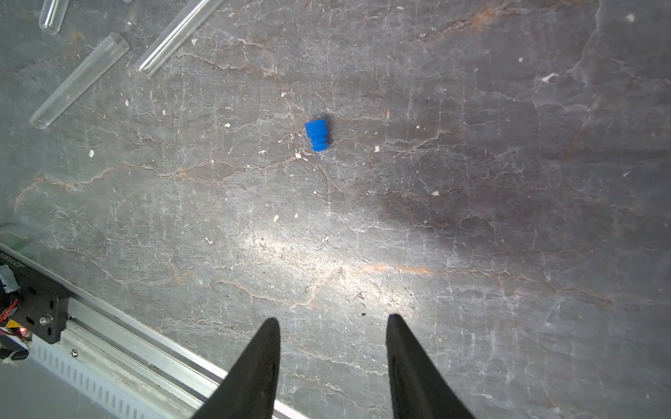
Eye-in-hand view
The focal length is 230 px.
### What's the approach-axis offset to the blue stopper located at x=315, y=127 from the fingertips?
11.9 cm

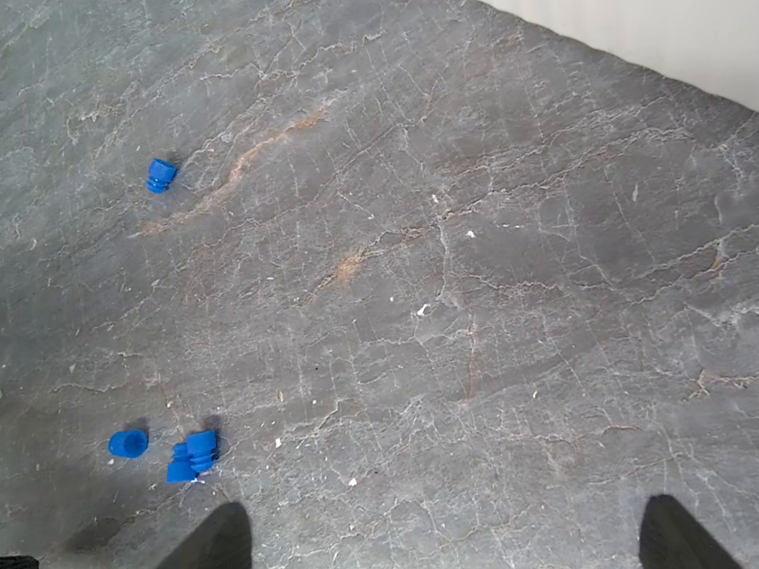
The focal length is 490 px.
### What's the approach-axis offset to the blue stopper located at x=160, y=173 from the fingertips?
27.6 cm

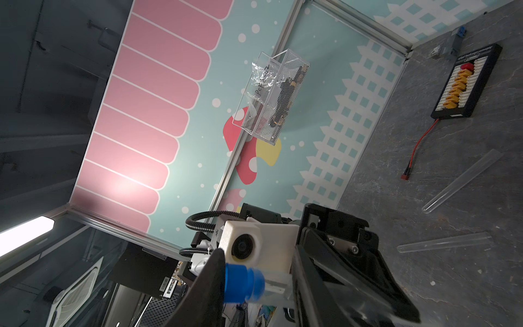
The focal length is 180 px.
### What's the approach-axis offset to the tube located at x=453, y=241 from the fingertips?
16.8 cm

